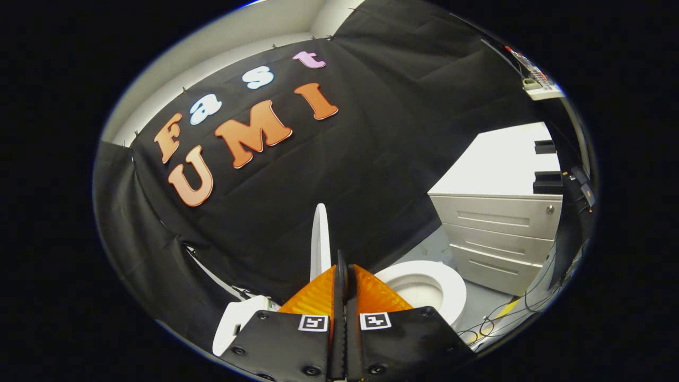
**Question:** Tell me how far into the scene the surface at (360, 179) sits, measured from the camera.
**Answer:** 939 millimetres

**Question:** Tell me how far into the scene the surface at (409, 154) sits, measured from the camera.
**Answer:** 1021 millimetres

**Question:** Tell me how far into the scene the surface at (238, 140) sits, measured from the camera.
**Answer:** 726 millimetres

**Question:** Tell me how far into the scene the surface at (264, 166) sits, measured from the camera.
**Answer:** 785 millimetres

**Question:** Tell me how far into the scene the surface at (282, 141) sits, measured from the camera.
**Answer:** 802 millimetres

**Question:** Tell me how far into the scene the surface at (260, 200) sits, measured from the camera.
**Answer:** 792 millimetres

